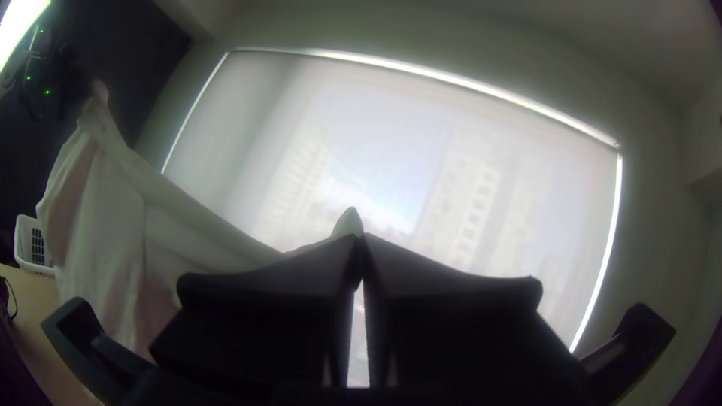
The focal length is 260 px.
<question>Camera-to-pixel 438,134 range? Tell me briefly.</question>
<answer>Measured from the camera, pixel 438,134 is 0.778 m away.</answer>
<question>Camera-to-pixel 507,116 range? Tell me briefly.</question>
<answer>Measured from the camera, pixel 507,116 is 0.736 m away.</answer>
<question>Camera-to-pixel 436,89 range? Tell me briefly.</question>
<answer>Measured from the camera, pixel 436,89 is 0.822 m away.</answer>
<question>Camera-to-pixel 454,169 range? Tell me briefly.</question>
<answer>Measured from the camera, pixel 454,169 is 0.737 m away.</answer>
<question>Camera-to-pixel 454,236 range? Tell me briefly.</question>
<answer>Measured from the camera, pixel 454,236 is 0.687 m away.</answer>
